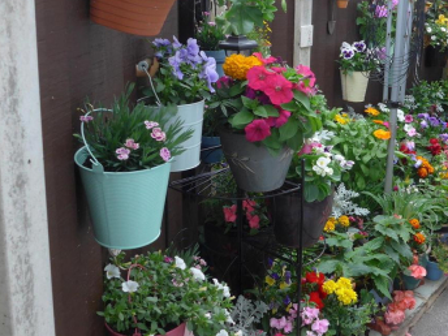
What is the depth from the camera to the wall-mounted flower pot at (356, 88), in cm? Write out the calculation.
Edge pixels: (354, 70), (354, 103)
Real span parallel to the image plane ≈ 22.7 cm
Span in pixels = 103 − 70 = 33 px
Focal length ≈ 640 px
Distance from the camera = focal length × real span / span in pixels = 640 × 22.7 / 33 = 440.2 cm
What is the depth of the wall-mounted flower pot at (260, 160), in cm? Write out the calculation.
Edge pixels: (220, 139), (291, 161)
Real span parallel to the image plane ≈ 26.9 cm
Span in pixels = √((291 − 220)² + (161 − 139)²) = 74 px
Distance from the camera = focal length × real span / span in pixels = 640 × 26.9 / 74 = 232.6 cm
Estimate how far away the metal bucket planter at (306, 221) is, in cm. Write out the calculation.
Edge pixels: (269, 213), (331, 213)
Real span parallel to the image plane ≈ 25.6 cm
Span in pixels = 331 − 269 = 62 px
Distance from the camera = focal length × real span / span in pixels = 640 × 25.6 / 62 = 264.3 cm
